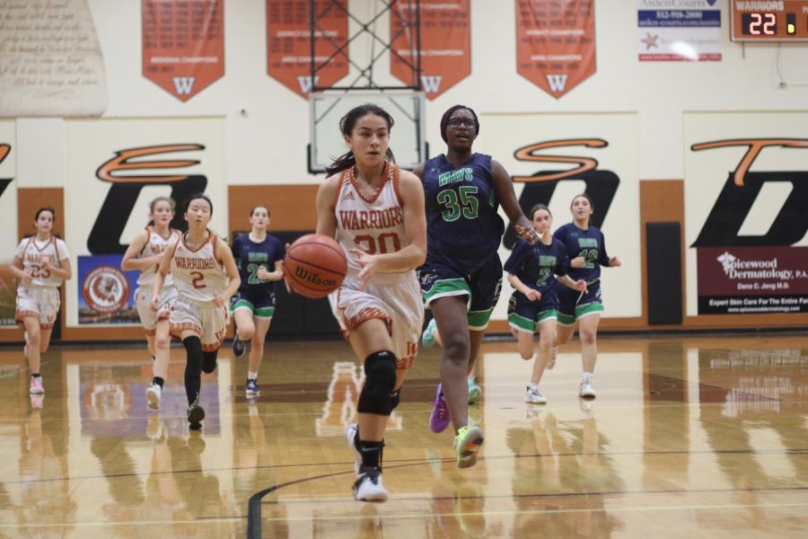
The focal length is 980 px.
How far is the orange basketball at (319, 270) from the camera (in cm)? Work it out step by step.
Edges: (314, 233), (314, 298)
Physical span ≈ 27.8 cm
Apparent span = 298 - 233 = 65 px
Distance = focal length · physical span / apparent span = 980 · 27.8 / 65 = 419.1 cm
